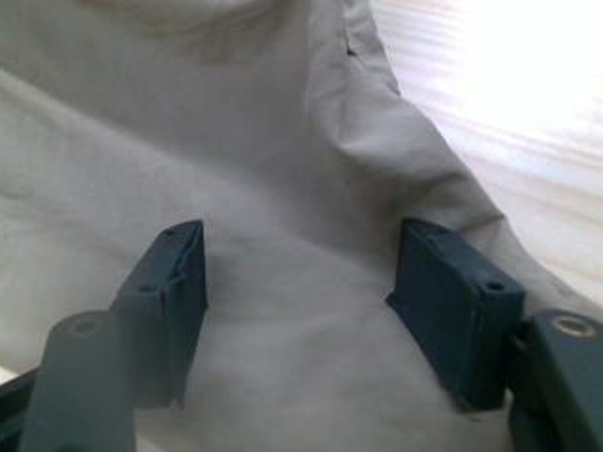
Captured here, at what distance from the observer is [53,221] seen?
0.331 feet

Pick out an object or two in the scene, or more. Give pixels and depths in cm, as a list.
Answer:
- cloth [283,283]: 9.6 cm

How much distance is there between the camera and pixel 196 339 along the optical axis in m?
0.09

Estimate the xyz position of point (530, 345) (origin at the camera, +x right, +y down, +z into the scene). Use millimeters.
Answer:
(36, 19, 67)

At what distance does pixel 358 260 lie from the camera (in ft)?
0.33

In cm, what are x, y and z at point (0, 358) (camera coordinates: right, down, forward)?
(-6.5, 2.9, 8.3)

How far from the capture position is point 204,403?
0.269 ft

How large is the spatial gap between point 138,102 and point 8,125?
0.04 meters

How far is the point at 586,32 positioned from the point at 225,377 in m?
0.19

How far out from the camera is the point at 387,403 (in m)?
0.08

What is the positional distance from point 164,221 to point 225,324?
0.03 m

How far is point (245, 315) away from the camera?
9.3 centimetres

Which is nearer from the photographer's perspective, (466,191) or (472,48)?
(466,191)

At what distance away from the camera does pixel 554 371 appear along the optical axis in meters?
0.06

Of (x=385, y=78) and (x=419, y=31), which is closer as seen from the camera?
(x=385, y=78)

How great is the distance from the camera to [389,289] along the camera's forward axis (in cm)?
9.9

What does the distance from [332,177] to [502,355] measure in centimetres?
5.4

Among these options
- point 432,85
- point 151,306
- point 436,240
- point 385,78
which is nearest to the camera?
point 151,306
